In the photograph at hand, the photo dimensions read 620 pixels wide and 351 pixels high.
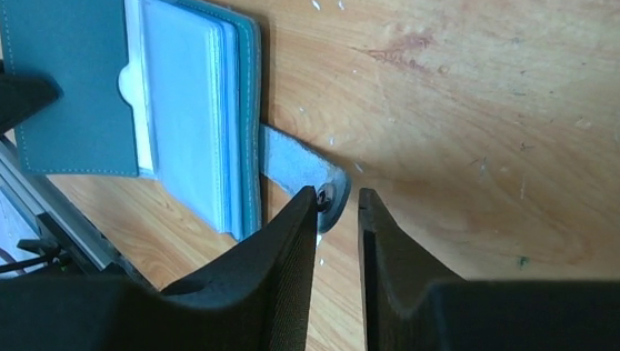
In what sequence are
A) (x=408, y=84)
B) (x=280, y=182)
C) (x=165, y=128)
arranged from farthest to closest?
(x=165, y=128), (x=280, y=182), (x=408, y=84)

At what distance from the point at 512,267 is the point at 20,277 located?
11.9cm

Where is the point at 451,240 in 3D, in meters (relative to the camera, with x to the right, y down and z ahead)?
(0.042, 0.019, 0.140)

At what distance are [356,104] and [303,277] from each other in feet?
0.196

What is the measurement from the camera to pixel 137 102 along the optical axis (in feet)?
0.803

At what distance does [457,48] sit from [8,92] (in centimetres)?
21.5

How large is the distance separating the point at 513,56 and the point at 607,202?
0.040 metres

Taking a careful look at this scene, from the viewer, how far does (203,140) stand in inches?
7.92

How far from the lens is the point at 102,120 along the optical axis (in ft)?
0.831

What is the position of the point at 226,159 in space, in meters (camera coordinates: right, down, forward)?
(-0.033, -0.007, 0.197)

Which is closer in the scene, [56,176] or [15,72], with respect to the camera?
[15,72]

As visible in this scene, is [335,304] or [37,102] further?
[37,102]

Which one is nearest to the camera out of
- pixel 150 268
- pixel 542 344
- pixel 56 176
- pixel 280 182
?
pixel 542 344

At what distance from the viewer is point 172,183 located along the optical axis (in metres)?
0.241

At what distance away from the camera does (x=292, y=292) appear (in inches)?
3.83

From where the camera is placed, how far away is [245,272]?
0.085 metres

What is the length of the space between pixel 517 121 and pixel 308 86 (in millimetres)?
75

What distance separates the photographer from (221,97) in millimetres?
183

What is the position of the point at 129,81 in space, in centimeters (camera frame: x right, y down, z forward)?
(-8.8, -4.7, 24.1)

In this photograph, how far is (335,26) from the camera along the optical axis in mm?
147

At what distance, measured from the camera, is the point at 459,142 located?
12.7 centimetres

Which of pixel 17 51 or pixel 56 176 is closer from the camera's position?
pixel 17 51
